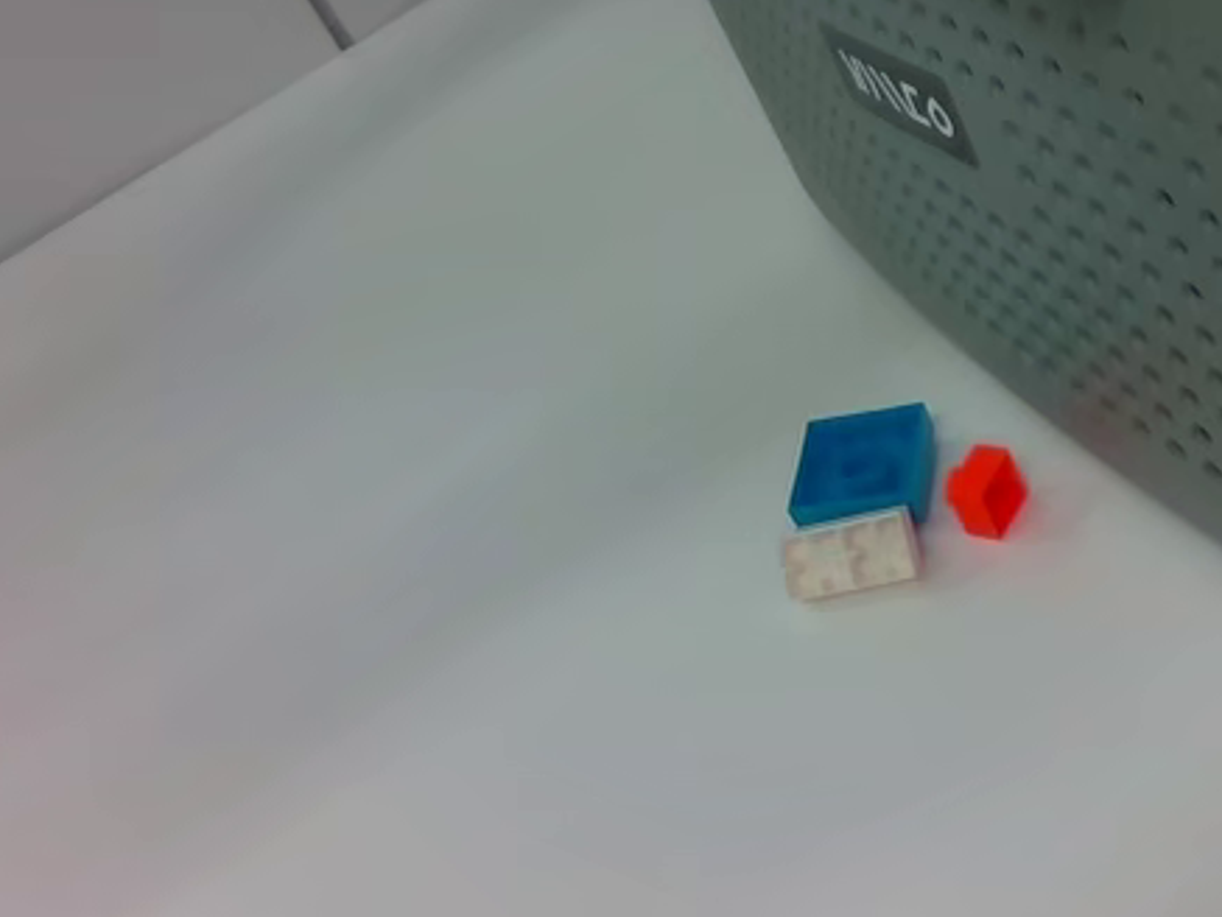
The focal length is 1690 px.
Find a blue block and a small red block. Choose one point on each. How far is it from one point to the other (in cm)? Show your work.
Blue block: pixel (868, 462), depth ~ 41.2 cm
Small red block: pixel (985, 490), depth ~ 38.2 cm
Offset in the image plane ~ 2.4 cm
Depth offset = 41.2 - 38.2 = 3.0 cm
Total distance = sqrt(offset in the image plane**2 + depth offset**2) = sqrt(2.4**2 + 3.0**2) = 3.8 cm
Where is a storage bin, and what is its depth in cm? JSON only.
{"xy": [1164, 48], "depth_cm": 24.4}
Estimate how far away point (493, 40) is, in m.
0.701
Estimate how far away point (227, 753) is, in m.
0.447
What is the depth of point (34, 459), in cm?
60.2
